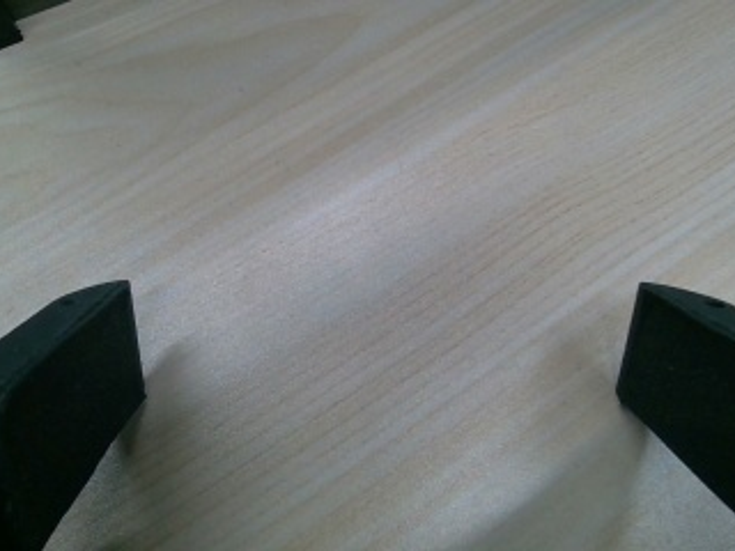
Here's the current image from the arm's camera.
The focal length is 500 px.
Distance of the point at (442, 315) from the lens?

around 132 millimetres

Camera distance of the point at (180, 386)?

around 117 millimetres

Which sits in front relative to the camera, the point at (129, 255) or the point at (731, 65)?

the point at (129, 255)

